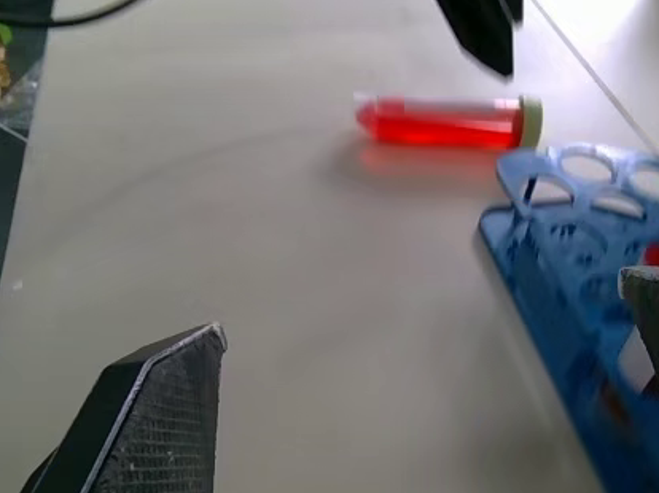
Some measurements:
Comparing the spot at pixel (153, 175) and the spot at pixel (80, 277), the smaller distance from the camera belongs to the spot at pixel (80, 277).
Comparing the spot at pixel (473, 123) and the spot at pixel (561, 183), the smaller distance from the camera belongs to the spot at pixel (561, 183).
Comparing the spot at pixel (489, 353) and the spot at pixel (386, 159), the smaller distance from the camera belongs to the spot at pixel (489, 353).
